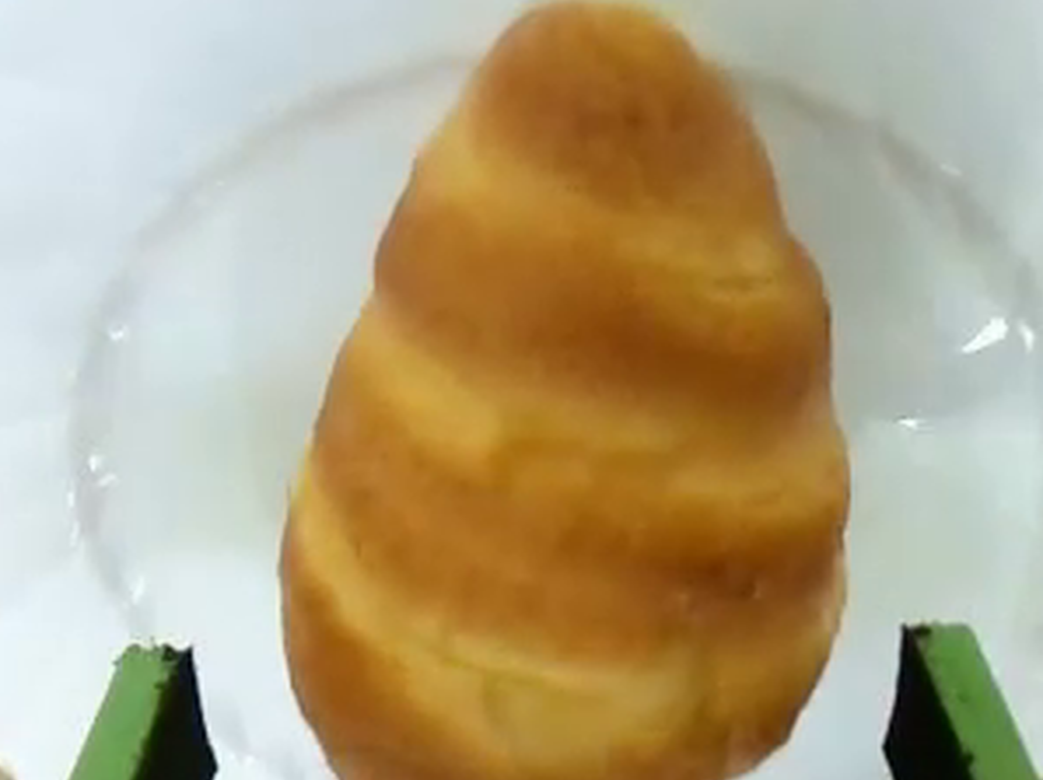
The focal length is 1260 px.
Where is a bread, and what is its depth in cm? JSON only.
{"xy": [565, 449], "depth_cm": 12.2}
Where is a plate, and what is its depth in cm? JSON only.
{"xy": [1, 264], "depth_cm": 15.6}
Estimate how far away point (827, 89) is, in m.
0.133
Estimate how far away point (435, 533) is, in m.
0.127
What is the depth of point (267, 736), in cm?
19.7
